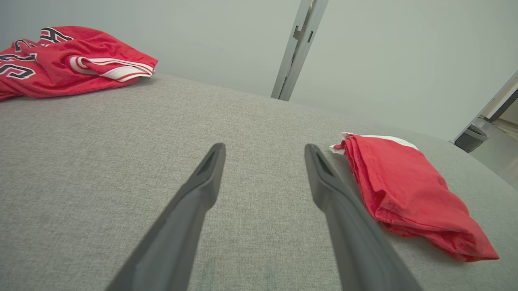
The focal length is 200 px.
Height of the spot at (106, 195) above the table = 0 millimeters
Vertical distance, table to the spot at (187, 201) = 116 millimeters
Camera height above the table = 181 millimeters
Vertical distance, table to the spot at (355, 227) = 129 millimeters
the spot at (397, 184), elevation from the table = 48 millimeters
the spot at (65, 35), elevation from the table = 36 millimeters
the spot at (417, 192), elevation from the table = 51 millimeters
